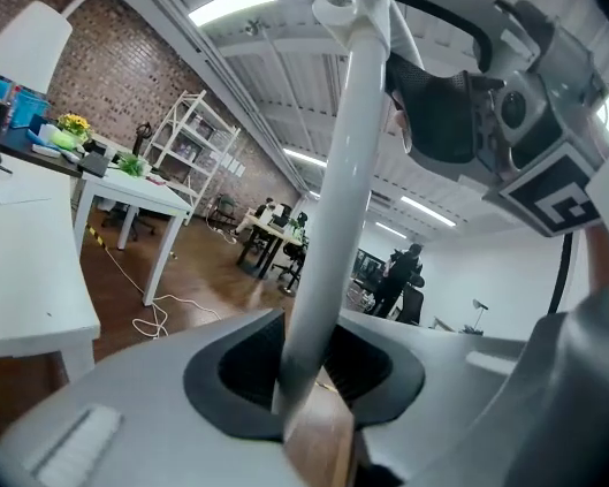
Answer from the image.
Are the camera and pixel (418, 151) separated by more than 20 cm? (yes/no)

No

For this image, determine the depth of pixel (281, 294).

246.1 cm

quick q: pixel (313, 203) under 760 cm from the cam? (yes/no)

Yes

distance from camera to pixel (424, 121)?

8.4 cm

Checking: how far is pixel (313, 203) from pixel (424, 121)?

534.3 cm

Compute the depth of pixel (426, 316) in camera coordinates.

376.6 cm

